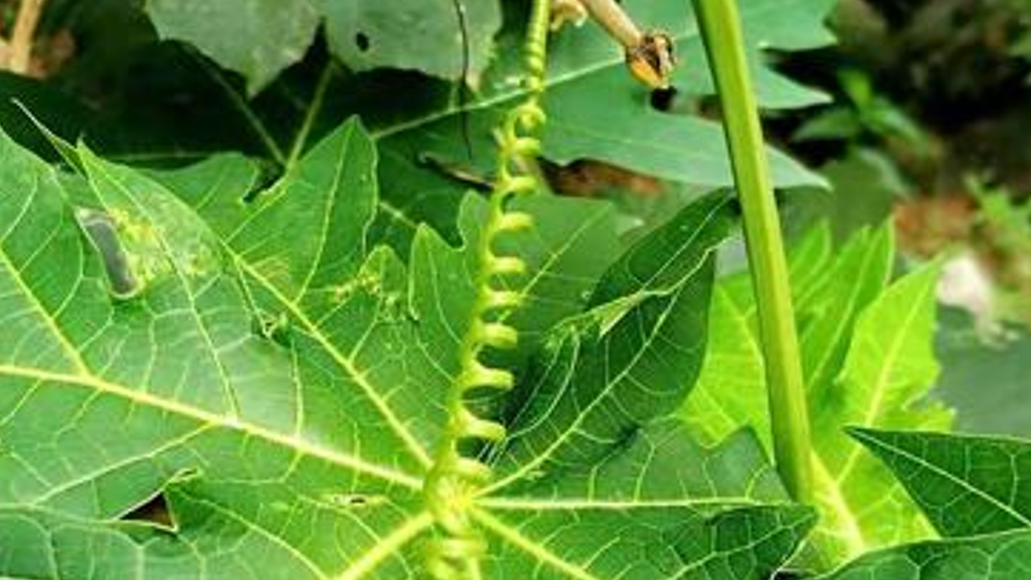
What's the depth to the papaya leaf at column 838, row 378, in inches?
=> 21.8 inches
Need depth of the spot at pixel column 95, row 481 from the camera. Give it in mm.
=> 441 millimeters
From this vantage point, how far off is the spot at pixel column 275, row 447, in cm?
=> 45.9 centimeters
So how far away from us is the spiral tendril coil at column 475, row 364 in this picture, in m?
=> 0.464 meters
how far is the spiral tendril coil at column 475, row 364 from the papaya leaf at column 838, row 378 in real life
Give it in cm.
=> 12.1 centimeters
